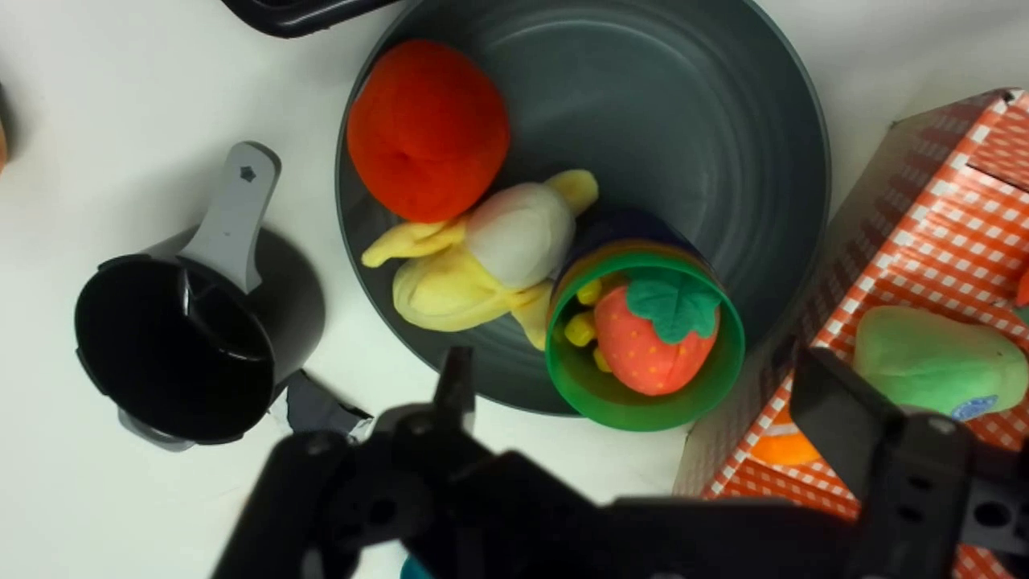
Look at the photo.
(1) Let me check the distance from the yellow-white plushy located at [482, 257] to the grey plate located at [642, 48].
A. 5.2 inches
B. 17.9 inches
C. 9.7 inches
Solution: A
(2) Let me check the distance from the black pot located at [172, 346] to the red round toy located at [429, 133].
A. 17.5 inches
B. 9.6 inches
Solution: B
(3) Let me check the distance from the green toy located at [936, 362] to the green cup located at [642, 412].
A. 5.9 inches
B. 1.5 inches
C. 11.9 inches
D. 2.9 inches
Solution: A
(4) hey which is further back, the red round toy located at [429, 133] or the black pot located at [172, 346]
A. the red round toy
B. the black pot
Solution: B
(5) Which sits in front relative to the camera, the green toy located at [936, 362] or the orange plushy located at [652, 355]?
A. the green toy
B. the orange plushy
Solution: B
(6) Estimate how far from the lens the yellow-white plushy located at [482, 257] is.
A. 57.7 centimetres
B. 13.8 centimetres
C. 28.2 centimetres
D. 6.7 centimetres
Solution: C
